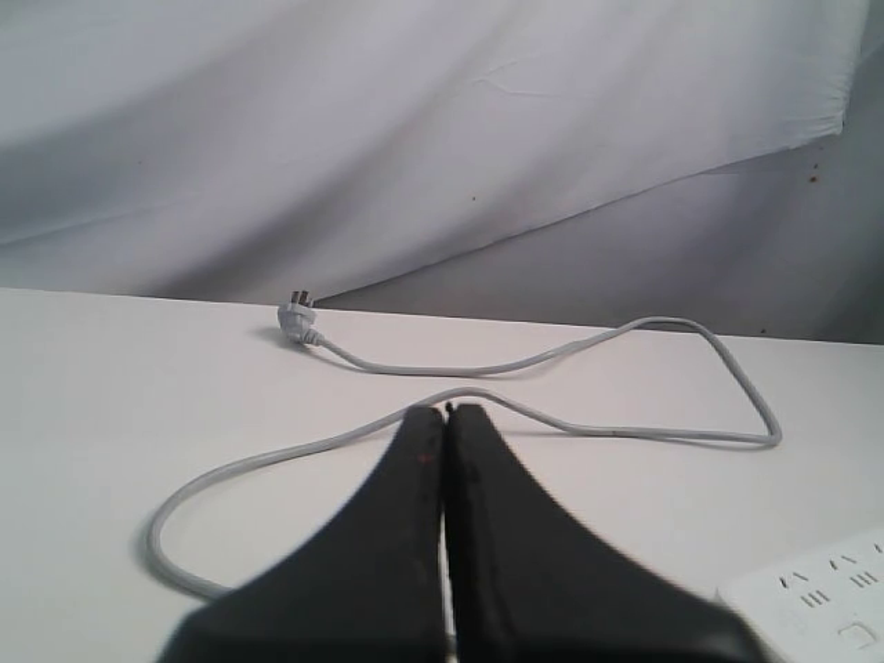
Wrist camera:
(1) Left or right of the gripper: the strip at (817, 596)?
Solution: right
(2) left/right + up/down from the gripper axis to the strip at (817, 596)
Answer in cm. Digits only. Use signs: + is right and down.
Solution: [20.4, 21.0]
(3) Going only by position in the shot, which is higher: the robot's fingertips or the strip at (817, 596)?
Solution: the robot's fingertips
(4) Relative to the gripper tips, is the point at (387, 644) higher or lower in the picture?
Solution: lower
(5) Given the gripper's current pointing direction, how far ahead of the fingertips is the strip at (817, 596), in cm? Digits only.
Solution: 19.3
